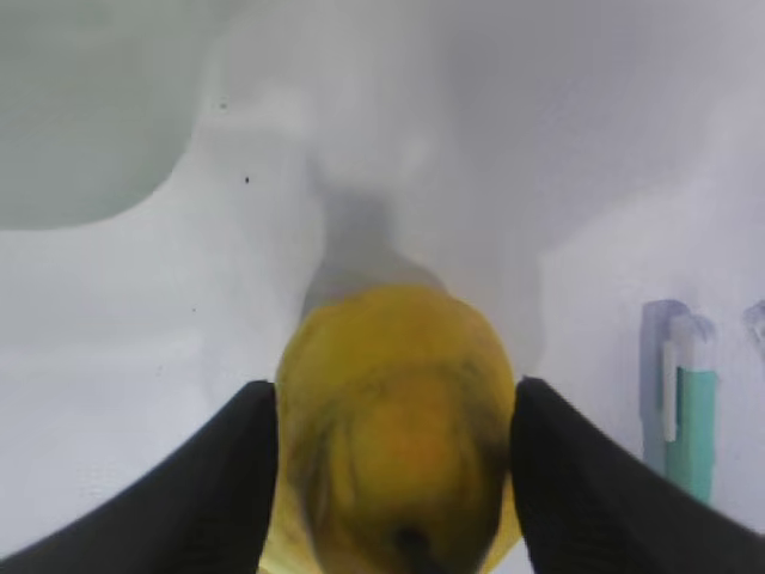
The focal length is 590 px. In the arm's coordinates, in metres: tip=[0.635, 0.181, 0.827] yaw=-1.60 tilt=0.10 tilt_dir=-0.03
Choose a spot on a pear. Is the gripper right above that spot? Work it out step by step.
Pear: pixel (395, 432)
Spot straight below the gripper: (394, 422)
Offset right in the image ≈ 0.000 m
Offset up in the image ≈ 0.008 m
Image right, in the arm's axes = (cos(yaw), sin(yaw)) = (cos(-1.60), sin(-1.60)) = (-0.029, -1.000)
Image up, in the arm's axes = (-sin(yaw), cos(yaw)) = (1.000, -0.029)
Move = offset right × image right + offset up × image up = 0.000 × (-0.029, -1.000) + 0.008 × (1.000, -0.029) = (0.008, 0.000) m
Target = tip + move = (0.635, 0.181) + (0.008, 0.000) = (0.643, 0.181) m
Distance to move = √(0.008² + 0.000²) = 0.008 m
Lined up (within 0.02 m)? 0.008 < 0.02, so yes
